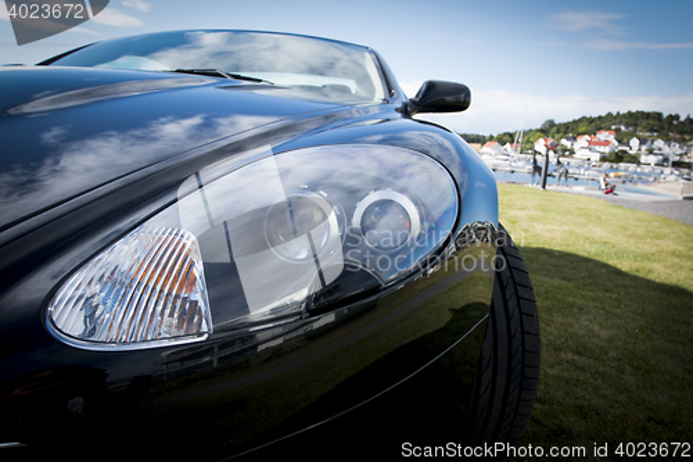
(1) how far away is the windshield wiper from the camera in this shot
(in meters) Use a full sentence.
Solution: The camera is separated from the windshield wiper by 1.235 meters.
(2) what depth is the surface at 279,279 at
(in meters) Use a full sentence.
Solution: Looking through the camera, the surface at 279,279 is about 0.645 meters away.
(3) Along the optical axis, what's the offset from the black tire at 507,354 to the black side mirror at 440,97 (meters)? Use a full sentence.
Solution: The depth offset of the black side mirror at 440,97 relative to the black tire at 507,354 is 0.365 meters.
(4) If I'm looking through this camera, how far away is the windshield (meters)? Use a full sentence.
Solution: In camera coordinates, the windshield has a depth of 1.419 meters.
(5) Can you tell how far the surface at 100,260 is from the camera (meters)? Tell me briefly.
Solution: The depth of the surface at 100,260 is 0.596 meters.
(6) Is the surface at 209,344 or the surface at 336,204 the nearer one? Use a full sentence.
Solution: When the surface at 209,344 and the surface at 336,204 are compared by distance to the camera, the closer is the surface at 209,344.
